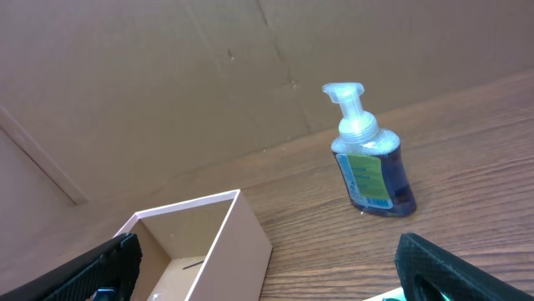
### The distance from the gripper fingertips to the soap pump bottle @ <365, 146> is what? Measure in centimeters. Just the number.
23.5

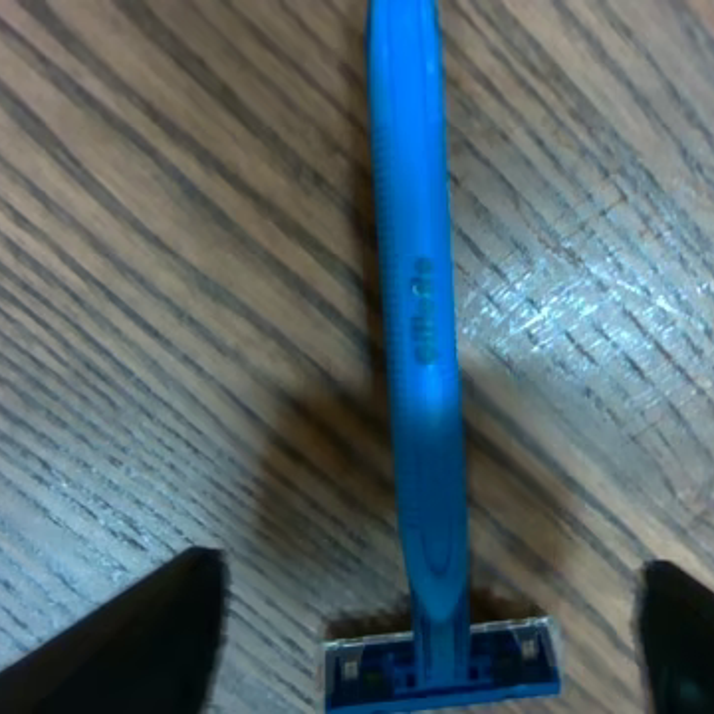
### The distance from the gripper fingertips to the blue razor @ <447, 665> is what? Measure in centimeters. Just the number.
1.7

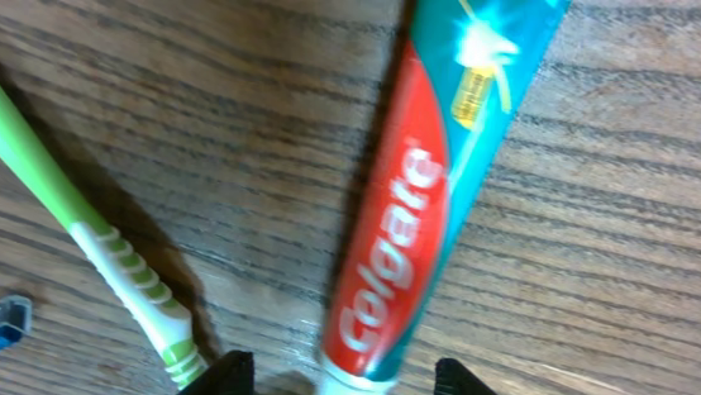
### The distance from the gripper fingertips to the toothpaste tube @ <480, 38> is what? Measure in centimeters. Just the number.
7.6

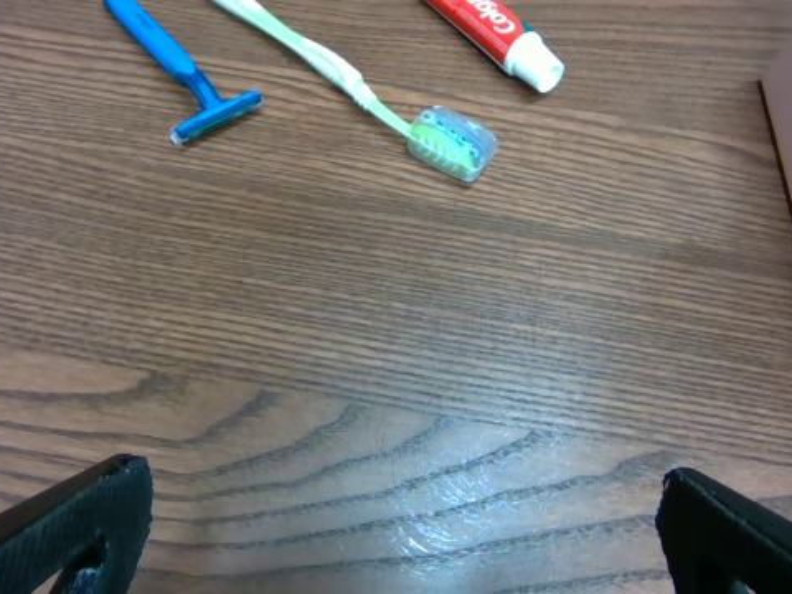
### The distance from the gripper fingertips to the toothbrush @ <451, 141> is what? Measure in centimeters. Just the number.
16.9

